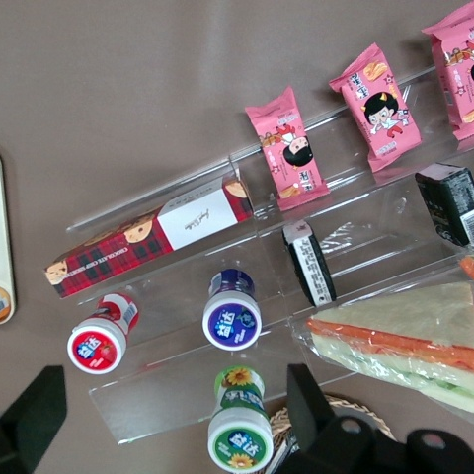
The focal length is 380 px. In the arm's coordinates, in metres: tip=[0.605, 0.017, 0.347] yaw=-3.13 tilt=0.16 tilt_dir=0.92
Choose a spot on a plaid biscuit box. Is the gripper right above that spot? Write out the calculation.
Plaid biscuit box: at (145, 236)
Going straight down, the gripper lands at: (219, 228)
Gap right in the picture ≈ -0.077 m
Gap up in the picture ≈ -0.008 m
Picture right, in the arm's axes = (cos(yaw), sin(yaw)) = (cos(-3.13), sin(-3.13)) = (-1.000, -0.012)
Picture up, in the arm's axes = (-sin(yaw), cos(yaw)) = (0.012, -1.000)
Move = gap right × picture right + gap up × picture up = -0.077 × (-1.000, -0.012) + (-0.008) × (0.012, -1.000) = (0.077, 0.009) m
Target = tip + move = (0.605, 0.017) + (0.077, 0.009) = (0.682, 0.026) m
Distance to move = √(0.077² + 0.009²) = 0.078 m
Lined up (within 0.02 m)? 0.078 ≥ 0.02, so no
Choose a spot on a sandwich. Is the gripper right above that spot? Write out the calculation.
Sandwich: at (407, 348)
Going straight down, the gripper lands at: (219, 228)
Gap right in the picture ≈ 0.152 m
Gap up in the picture ≈ -0.070 m
Picture right, in the arm's axes = (cos(yaw), sin(yaw)) = (cos(-3.13), sin(-3.13)) = (-1.000, -0.012)
Picture up, in the arm's axes = (-sin(yaw), cos(yaw)) = (0.012, -1.000)
Move = gap right × picture right + gap up × picture up = 0.152 × (-1.000, -0.012) + (-0.070) × (0.012, -1.000) = (-0.153, 0.068) m
Target = tip + move = (0.605, 0.017) + (-0.153, 0.068) = (0.452, 0.085) m
Distance to move = √((-0.153)² + 0.068²) = 0.167 m
Lined up (within 0.02 m)? 0.167 ≥ 0.02, so no
